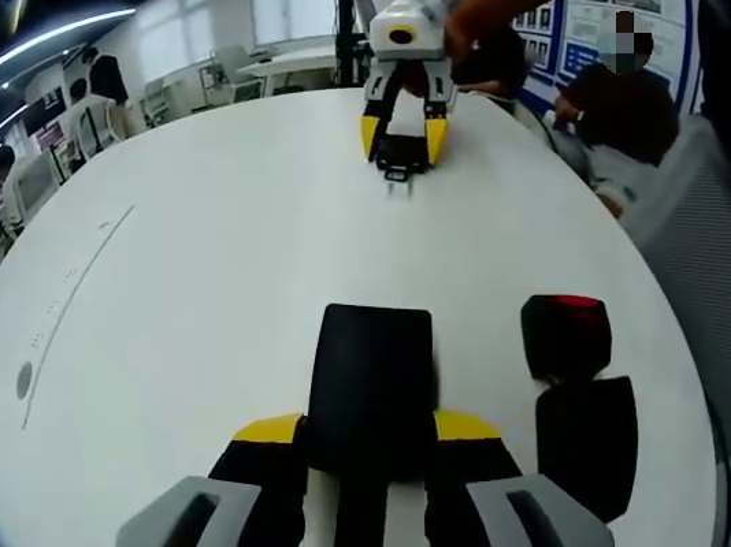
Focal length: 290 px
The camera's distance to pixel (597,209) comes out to 22.9 centimetres.
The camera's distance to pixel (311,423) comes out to 9.0 centimetres.
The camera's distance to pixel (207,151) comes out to 33.9 centimetres.
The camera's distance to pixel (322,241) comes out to 19.9 centimetres.
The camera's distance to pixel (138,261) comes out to 19.4 centimetres.
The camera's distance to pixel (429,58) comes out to 23.7 centimetres.
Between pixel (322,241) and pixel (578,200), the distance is 26.5 centimetres.
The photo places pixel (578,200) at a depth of 23.9 centimetres.
